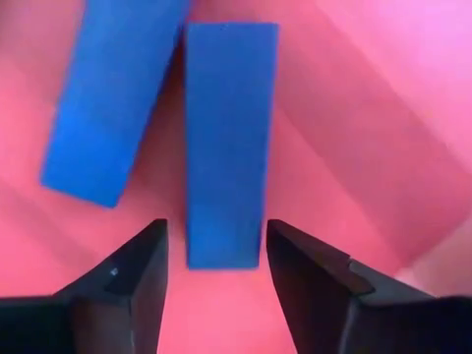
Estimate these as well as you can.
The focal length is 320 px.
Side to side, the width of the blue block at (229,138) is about 0.9 inches.
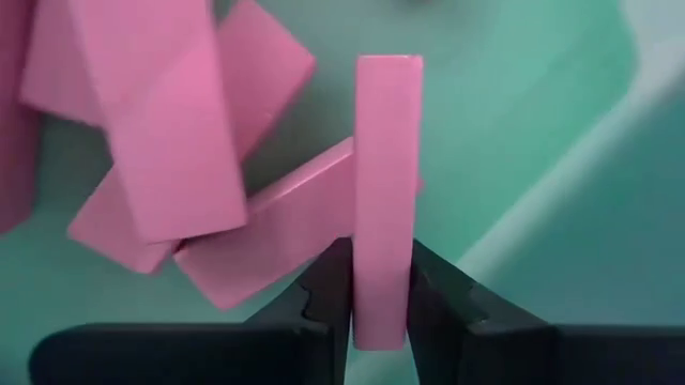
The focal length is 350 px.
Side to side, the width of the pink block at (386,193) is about 0.5 inches.
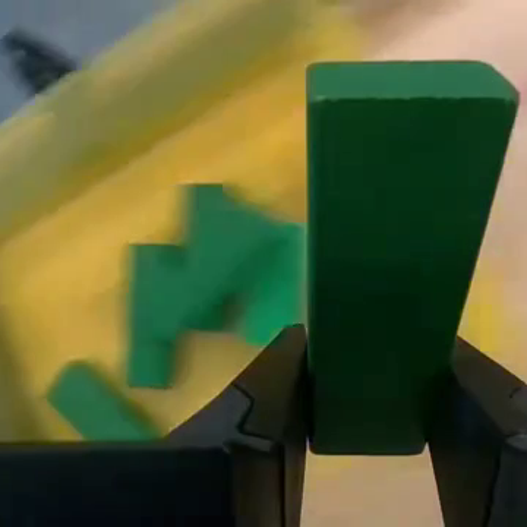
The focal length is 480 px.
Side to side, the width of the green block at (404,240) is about 1.0 inches.
